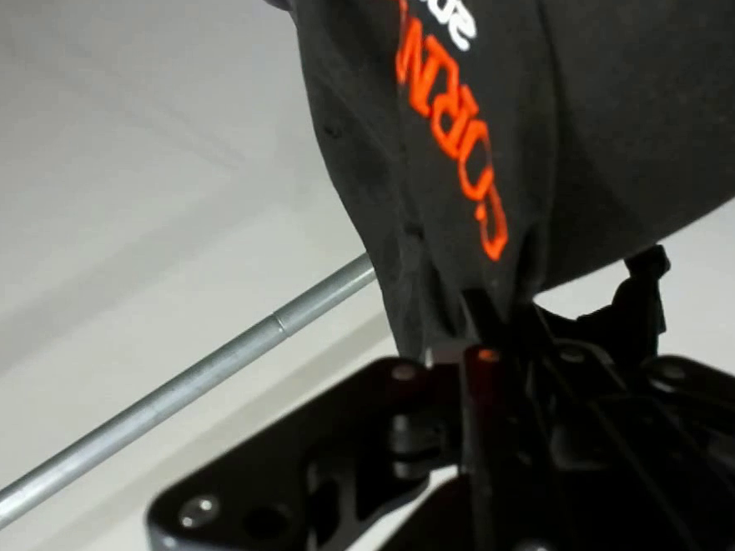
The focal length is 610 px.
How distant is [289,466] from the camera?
0.309 feet

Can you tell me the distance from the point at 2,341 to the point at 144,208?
23.6cm

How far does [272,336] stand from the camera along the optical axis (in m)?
0.57

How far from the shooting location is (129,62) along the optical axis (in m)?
1.00

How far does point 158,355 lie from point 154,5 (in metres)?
0.66

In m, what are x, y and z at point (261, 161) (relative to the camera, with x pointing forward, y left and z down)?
(0.869, 0.149, -0.161)

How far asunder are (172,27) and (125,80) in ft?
0.44

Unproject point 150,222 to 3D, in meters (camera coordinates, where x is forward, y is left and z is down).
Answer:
(0.833, 0.290, -0.072)

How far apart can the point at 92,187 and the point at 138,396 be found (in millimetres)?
328

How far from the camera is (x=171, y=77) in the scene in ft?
3.19

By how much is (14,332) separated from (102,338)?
109 millimetres

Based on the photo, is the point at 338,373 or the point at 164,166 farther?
the point at 164,166

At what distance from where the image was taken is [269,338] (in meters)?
0.57

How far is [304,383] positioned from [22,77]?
0.71 m

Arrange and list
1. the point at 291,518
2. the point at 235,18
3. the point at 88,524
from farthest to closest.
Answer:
the point at 235,18
the point at 88,524
the point at 291,518

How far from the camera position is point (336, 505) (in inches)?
4.10

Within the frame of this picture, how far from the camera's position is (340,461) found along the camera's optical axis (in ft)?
0.33

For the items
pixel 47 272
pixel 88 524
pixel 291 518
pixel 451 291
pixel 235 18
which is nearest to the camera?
pixel 291 518

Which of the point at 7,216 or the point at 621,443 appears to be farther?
the point at 7,216

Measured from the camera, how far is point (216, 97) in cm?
94.2

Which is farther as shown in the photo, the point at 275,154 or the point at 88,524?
the point at 275,154

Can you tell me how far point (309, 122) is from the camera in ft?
2.94

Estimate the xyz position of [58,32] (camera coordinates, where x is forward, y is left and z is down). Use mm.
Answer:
(1047, 516, -408)
